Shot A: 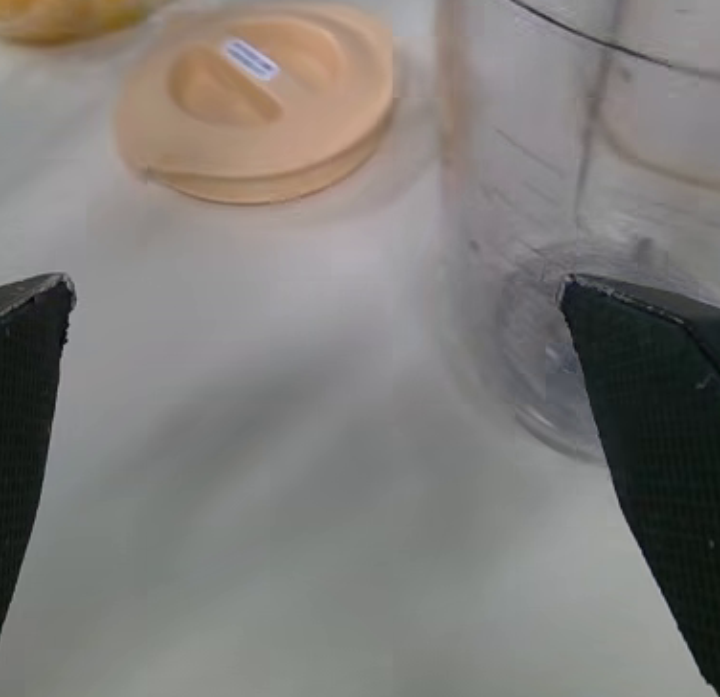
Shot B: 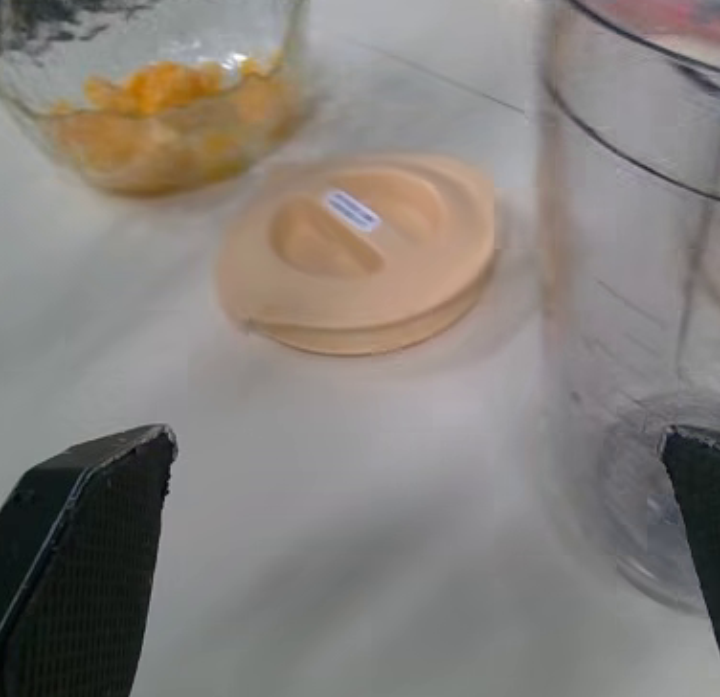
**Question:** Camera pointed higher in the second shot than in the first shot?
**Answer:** yes

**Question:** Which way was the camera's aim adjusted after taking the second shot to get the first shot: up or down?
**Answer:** down

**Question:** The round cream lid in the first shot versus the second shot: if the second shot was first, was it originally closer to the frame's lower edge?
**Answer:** yes

